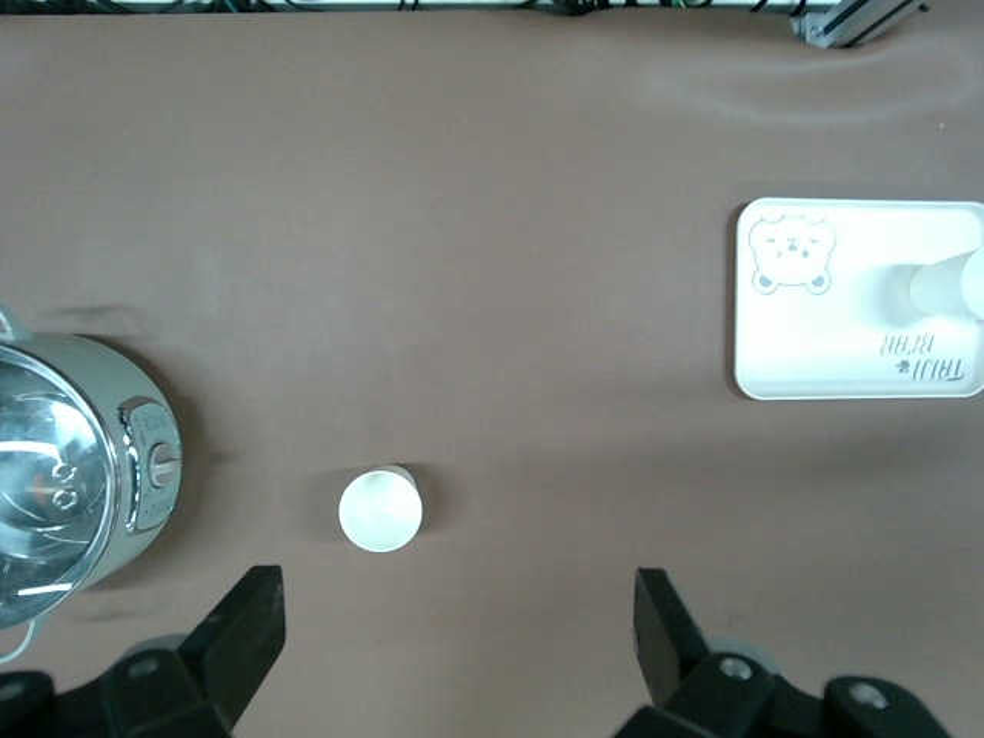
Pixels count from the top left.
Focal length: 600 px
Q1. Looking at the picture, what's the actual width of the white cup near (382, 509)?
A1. ~0.078 m

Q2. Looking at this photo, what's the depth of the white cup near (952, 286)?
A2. ~0.610 m

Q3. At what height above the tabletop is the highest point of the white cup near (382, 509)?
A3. ~0.084 m

